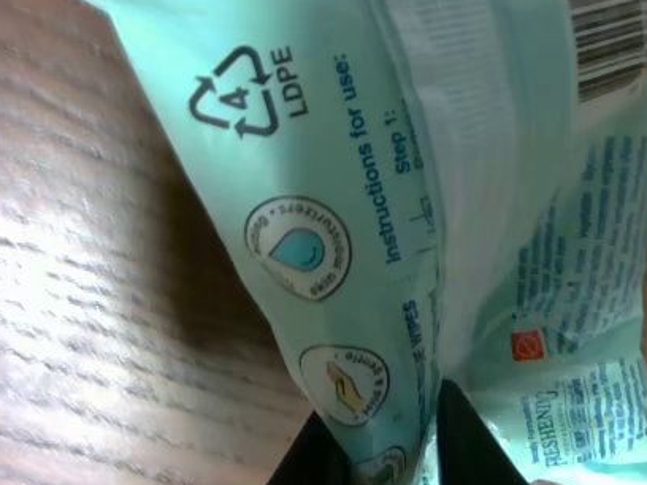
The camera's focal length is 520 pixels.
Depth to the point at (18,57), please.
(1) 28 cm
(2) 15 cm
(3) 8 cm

3

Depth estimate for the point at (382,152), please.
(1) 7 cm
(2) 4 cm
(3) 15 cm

1

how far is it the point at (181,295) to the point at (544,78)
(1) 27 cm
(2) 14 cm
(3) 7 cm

3

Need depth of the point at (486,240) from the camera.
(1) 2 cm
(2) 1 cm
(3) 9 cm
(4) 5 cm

3

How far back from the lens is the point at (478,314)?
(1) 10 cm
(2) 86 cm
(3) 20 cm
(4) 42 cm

1

